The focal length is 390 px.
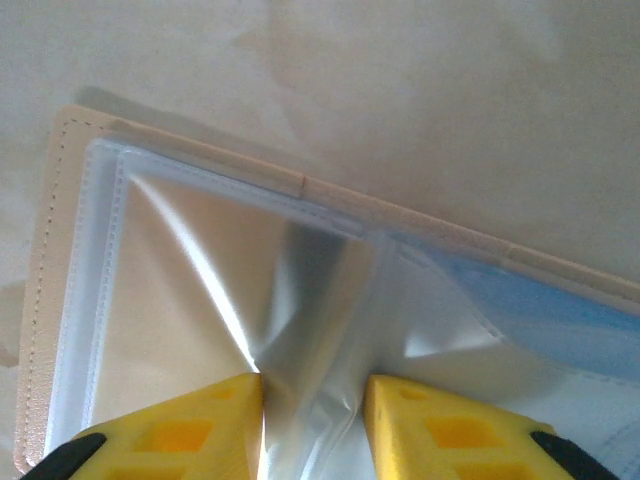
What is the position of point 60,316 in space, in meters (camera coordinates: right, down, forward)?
(-0.070, 0.019, 0.105)

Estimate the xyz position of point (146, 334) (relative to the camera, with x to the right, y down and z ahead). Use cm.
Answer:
(-4.3, 2.2, 9.6)

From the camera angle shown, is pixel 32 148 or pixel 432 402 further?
pixel 32 148

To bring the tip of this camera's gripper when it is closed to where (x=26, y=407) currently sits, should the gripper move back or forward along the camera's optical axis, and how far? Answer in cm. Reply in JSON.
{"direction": "forward", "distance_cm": 2.2}

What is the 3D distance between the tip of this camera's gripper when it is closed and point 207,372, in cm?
2.8

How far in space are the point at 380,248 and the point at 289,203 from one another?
0.83 inches

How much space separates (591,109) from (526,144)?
0.013 meters

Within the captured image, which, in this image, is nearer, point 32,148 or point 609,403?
point 609,403

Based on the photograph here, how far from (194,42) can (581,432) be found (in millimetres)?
114

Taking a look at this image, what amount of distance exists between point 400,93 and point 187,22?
0.159 ft

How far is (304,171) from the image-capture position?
8.6 cm

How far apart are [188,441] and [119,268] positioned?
0.153 ft

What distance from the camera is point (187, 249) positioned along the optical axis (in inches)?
3.51

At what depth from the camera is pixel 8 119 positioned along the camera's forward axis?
9.7 centimetres

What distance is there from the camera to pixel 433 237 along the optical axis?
0.081 metres

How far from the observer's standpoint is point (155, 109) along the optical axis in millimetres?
89

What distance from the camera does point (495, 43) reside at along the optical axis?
7.4 centimetres

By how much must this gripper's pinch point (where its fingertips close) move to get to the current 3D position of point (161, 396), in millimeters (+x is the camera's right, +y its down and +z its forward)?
(-41, 3, 6)

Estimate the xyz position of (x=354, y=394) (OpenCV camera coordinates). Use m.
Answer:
(0.007, 0.033, 0.086)

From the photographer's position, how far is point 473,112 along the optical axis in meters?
0.077

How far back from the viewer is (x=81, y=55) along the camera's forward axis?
0.295 feet

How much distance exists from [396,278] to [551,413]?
4.1cm

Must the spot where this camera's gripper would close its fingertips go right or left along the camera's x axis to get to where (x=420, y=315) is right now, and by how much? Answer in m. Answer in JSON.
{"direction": "right", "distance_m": 0.020}

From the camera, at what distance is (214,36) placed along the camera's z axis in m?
0.084
